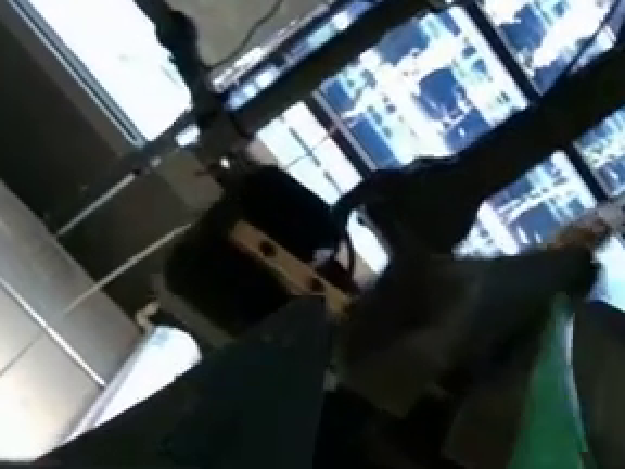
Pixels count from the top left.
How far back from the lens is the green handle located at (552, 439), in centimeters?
10.7cm.
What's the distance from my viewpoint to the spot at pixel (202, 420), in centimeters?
6.7cm.
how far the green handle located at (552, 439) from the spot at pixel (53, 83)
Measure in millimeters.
3790mm.
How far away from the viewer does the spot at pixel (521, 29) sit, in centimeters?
303.5cm.
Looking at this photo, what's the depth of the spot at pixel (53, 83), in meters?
3.581m.
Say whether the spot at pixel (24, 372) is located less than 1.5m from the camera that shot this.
No.
